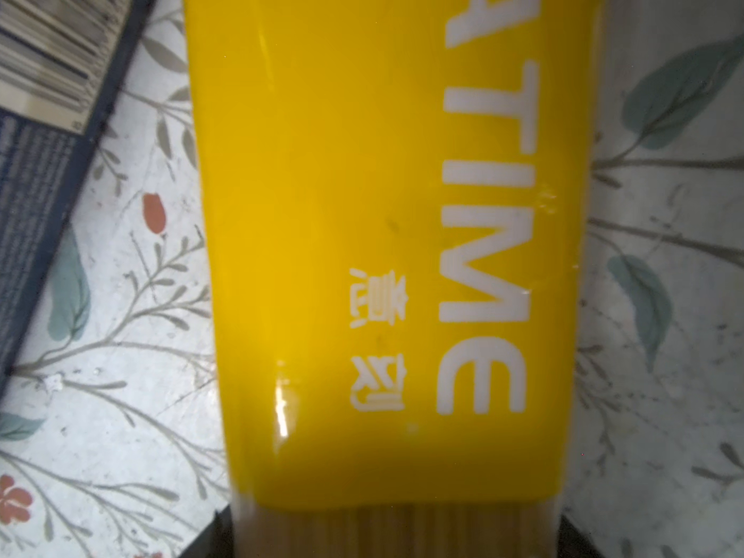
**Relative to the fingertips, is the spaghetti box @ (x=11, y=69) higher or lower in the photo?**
higher

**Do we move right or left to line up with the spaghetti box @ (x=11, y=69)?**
left

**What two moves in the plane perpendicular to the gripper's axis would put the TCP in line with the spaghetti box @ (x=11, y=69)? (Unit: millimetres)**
68 millimetres left, then 95 millimetres up

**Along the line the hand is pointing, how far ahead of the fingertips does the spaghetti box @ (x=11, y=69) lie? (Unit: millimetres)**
16 millimetres

